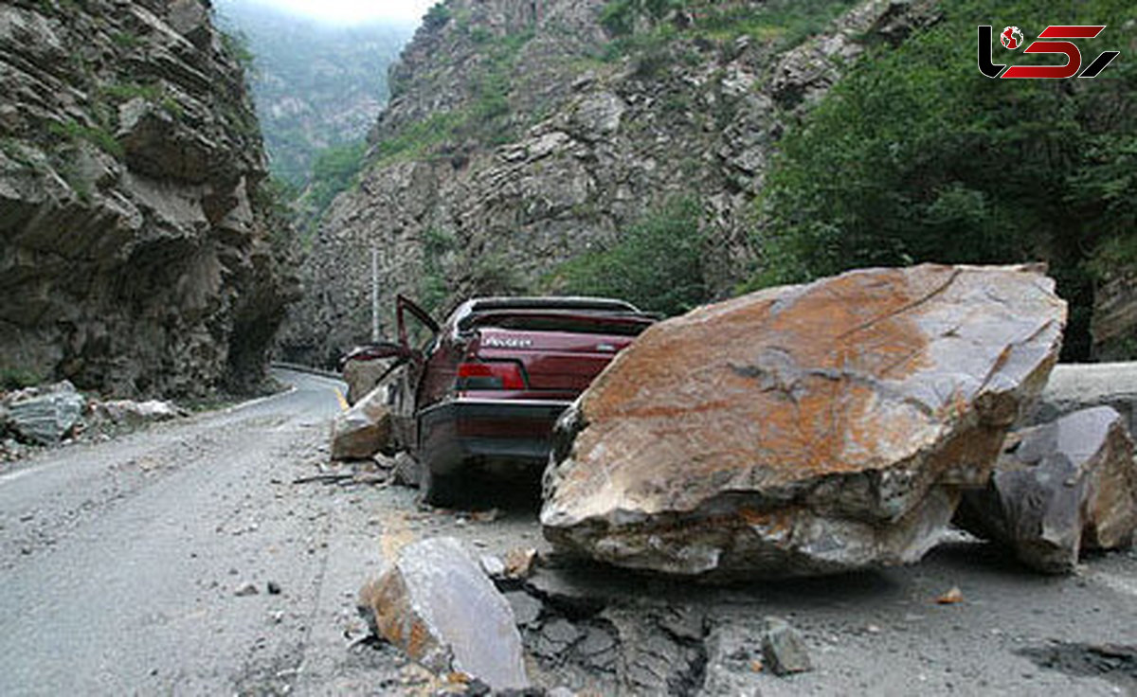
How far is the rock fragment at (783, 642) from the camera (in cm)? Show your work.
Edges: (783, 619), (783, 675)
Actual size ≈ 19.9 cm
Size in pixels = 675 - 619 = 56 px
Focal length ≈ 710 px
Distance = focal length × actual size / size in pixels = 710 × 19.9 / 56 = 252.3 cm
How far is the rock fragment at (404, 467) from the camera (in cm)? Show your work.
Edges: (406, 452), (406, 486)
Actual size ≈ 31.1 cm
Size in pixels = 486 - 452 = 34 px
Distance = focal length × actual size / size in pixels = 710 × 31.1 / 34 = 649.4 cm
